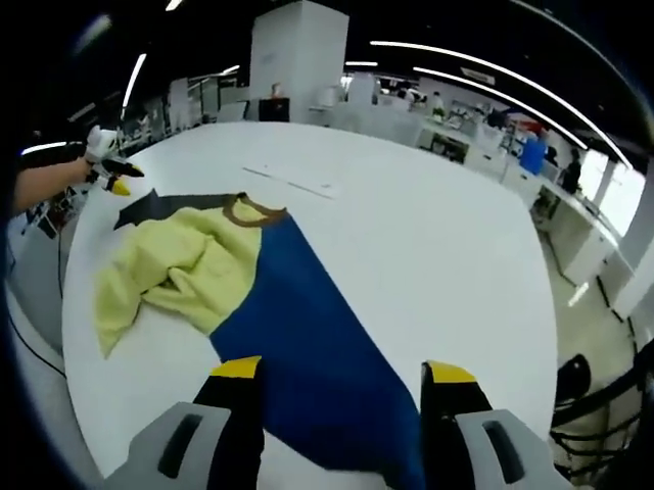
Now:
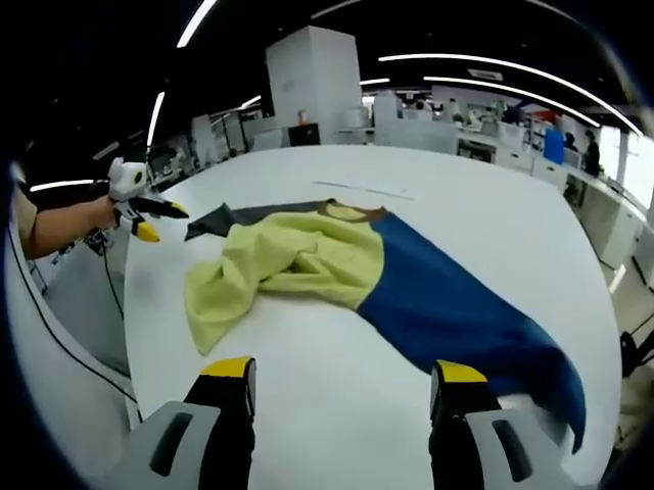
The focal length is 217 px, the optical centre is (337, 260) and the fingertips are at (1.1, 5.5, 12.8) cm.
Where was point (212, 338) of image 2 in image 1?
[108, 345]
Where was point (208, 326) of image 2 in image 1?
[102, 333]
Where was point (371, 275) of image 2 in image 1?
[231, 300]
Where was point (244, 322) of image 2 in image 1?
[129, 333]
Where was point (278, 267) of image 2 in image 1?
[155, 281]
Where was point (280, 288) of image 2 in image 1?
[156, 302]
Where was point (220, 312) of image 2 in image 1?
[112, 320]
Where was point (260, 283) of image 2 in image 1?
[141, 295]
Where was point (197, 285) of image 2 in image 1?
[99, 288]
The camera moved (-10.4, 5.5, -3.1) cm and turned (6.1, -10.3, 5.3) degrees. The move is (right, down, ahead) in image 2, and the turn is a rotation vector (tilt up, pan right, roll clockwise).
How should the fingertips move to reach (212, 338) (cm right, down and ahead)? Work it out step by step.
Match in image 1: (108, 345)
Lens distortion: too large to triangulate
Estimated depth ≈ 19.8 cm
Right of the camera ≈ -13.7 cm
Down from the camera ≈ 8.5 cm
From the fingertips = (right, down, depth) − fingertips = (-13.7, 8.5, 19.8) − (1.1, 5.5, 12.8) = (-14.8, 3.0, 7.0) cm
Between the fingers? no
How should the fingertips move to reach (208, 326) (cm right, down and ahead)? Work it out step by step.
Match in image 1: (102, 333)
Lens distortion: too large to triangulate
Estimated depth ≈ 20.1 cm
Right of the camera ≈ -14.1 cm
Down from the camera ≈ 7.2 cm
From the fingertips = (right, down, depth) − fingertips = (-14.1, 7.2, 20.1) − (1.1, 5.5, 12.8) = (-15.2, 1.7, 7.3) cm
Between the fingers? no
